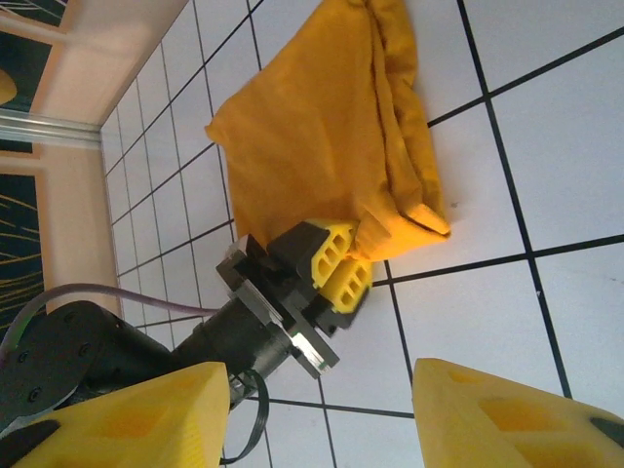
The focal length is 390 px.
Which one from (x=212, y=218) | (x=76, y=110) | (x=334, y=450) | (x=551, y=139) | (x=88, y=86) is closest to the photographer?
(x=551, y=139)

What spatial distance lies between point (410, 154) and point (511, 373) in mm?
152

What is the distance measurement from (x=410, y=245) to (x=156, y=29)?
1.719 feet

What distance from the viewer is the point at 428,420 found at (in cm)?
8.1

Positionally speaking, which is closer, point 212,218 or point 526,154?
point 526,154

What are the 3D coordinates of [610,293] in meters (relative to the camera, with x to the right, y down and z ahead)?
(0.154, 0.029, 0.196)

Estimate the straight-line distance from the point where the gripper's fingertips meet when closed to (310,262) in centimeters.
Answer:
15.0

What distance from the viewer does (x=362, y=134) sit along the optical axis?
0.254 metres

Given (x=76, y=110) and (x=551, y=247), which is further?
(x=76, y=110)

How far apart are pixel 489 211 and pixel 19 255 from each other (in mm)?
773

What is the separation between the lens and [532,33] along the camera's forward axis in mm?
217

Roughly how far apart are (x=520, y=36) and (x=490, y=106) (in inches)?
1.59

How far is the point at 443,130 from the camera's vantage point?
0.257m

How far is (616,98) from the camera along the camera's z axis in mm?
191

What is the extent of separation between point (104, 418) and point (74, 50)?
0.675m

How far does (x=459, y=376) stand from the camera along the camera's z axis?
0.079 m

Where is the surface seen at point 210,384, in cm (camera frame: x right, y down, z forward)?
(-2.1, 3.1, 8.0)

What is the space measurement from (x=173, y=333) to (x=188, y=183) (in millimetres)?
224

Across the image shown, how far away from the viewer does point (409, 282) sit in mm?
281

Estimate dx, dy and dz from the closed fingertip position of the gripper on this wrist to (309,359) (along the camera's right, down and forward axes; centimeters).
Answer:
(-0.3, 4.5, 15.9)

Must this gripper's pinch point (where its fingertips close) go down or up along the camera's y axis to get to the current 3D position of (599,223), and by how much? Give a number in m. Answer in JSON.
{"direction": "up", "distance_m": 0.042}

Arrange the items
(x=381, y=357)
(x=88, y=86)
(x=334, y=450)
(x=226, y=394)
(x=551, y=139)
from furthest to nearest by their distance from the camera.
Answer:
(x=88, y=86) → (x=334, y=450) → (x=381, y=357) → (x=551, y=139) → (x=226, y=394)

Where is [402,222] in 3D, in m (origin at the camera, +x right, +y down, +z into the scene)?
(0.054, -0.009, 0.231)

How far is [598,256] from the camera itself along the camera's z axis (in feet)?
0.654

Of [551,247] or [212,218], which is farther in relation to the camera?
[212,218]

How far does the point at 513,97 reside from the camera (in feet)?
0.739

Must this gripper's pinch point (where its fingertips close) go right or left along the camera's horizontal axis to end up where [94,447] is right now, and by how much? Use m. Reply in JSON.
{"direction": "left", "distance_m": 0.035}
